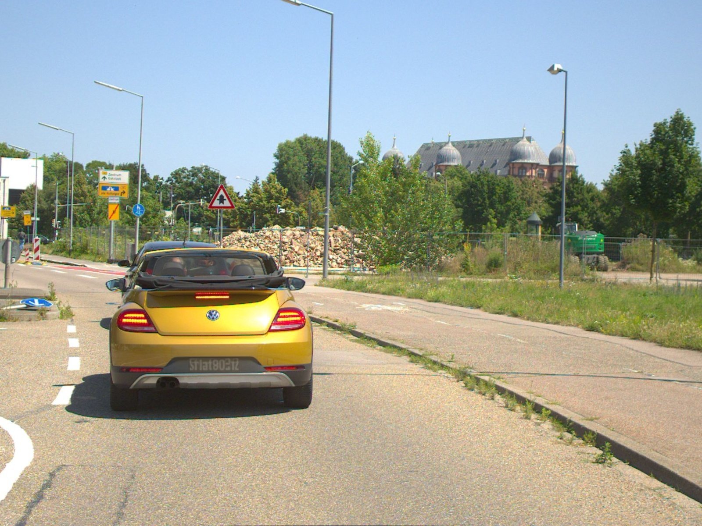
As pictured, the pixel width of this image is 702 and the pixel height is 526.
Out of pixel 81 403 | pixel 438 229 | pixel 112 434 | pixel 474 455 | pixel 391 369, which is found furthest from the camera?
pixel 438 229

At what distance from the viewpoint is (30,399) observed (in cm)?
1430

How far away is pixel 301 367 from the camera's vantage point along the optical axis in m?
12.3

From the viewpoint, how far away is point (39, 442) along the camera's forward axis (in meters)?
11.4

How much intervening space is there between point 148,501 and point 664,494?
315 cm

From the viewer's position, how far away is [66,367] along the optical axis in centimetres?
1745

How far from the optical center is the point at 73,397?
14536mm

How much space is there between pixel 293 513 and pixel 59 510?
135 centimetres

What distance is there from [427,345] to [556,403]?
747 cm

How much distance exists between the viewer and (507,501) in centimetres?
896

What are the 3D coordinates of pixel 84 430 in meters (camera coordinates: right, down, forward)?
(-2.17, 1.35, 12.19)

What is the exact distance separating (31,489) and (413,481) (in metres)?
2.42

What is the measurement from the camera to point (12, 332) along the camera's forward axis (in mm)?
22705

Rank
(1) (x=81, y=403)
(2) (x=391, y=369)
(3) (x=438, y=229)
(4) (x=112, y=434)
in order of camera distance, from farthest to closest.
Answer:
(3) (x=438, y=229), (2) (x=391, y=369), (1) (x=81, y=403), (4) (x=112, y=434)

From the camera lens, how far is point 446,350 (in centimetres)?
2022

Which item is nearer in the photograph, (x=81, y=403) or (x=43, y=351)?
(x=81, y=403)

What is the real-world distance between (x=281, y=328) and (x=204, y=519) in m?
5.02

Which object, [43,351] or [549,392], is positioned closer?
[549,392]

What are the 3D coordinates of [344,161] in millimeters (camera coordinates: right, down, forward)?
(-199, -3092, 46174)

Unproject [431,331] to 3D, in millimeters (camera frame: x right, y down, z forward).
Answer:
(1297, 1093, 24230)

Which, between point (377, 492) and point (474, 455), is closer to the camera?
point (377, 492)

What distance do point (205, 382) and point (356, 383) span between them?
418 centimetres

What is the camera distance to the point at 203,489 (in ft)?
30.9
